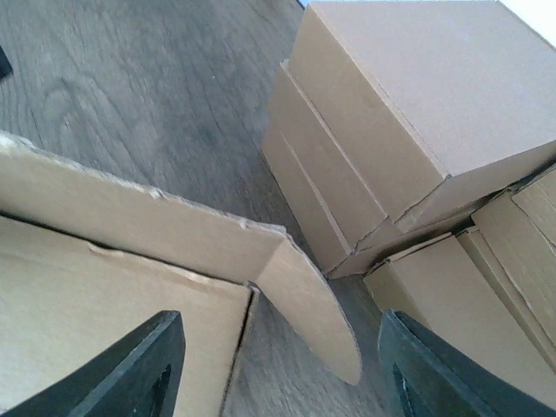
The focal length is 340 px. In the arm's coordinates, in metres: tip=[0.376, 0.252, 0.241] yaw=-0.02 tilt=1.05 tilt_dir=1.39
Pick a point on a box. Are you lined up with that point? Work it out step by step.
Box: at (435, 100)
Where the gripper would land if lowered straight down: (208, 397)
Error right in the picture ≈ 0.122 m
Error up in the picture ≈ 0.176 m
Picture right, in the arm's axes = (cos(yaw), sin(yaw)) = (cos(-0.02), sin(-0.02)) = (1.000, -0.020)
Picture up, in the arm's axes = (-sin(yaw), cos(yaw)) = (0.020, 1.000)
Move = error right * picture right + error up * picture up = 0.122 * (1.000, -0.020) + 0.176 * (0.020, 1.000) = (0.126, 0.174) m
Goal = tip + move = (0.376, 0.252) + (0.126, 0.174) = (0.502, 0.426) m
Length of the move = sqrt(0.126^2 + 0.174^2) = 0.215 m
Lined up (within 0.02 m)? 0.215 >= 0.02, so no
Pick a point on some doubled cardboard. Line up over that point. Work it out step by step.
Doubled cardboard: at (472, 241)
Where the gripper would land if lowered straight down: (208, 397)
Error right in the picture ≈ 0.260 m
Error up in the picture ≈ 0.152 m
Picture right, in the arm's axes = (cos(yaw), sin(yaw)) = (cos(-0.02), sin(-0.02)) = (1.000, -0.020)
Picture up, in the arm's axes = (-sin(yaw), cos(yaw)) = (0.020, 1.000)
Move = error right * picture right + error up * picture up = 0.260 * (1.000, -0.020) + 0.152 * (0.020, 1.000) = (0.263, 0.147) m
Goal = tip + move = (0.376, 0.252) + (0.263, 0.147) = (0.639, 0.399) m
Length of the move = sqrt(0.263^2 + 0.147^2) = 0.301 m
Already lined up (within 0.02 m)? 0.301 >= 0.02, so no
